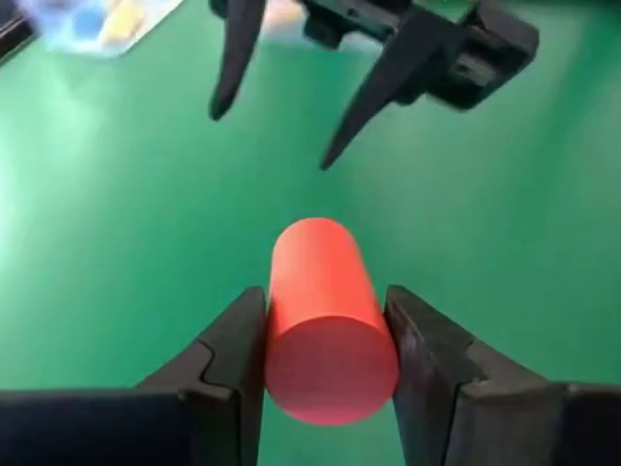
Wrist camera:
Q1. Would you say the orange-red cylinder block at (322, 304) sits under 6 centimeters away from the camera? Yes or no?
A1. no

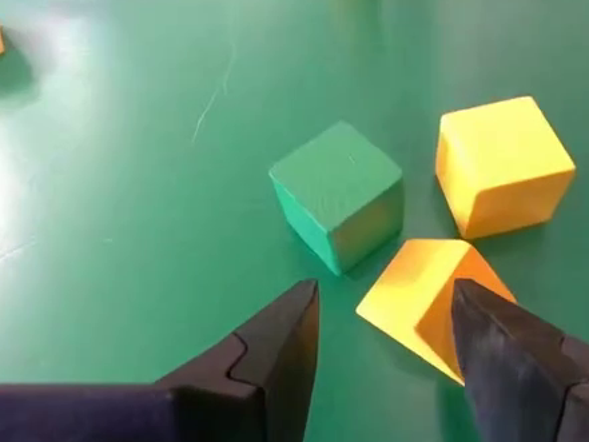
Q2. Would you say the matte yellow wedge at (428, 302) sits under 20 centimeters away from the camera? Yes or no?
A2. yes

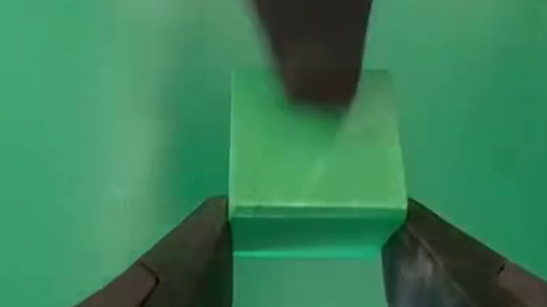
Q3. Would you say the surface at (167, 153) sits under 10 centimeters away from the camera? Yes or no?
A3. no

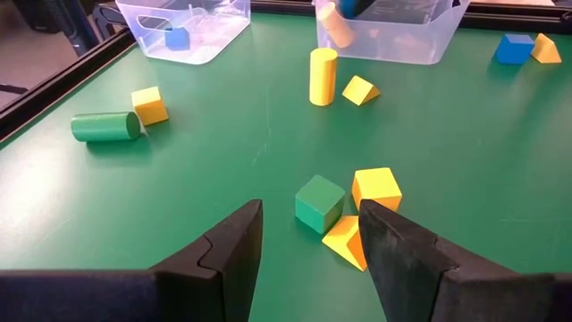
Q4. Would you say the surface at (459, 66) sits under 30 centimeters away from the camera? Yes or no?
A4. no

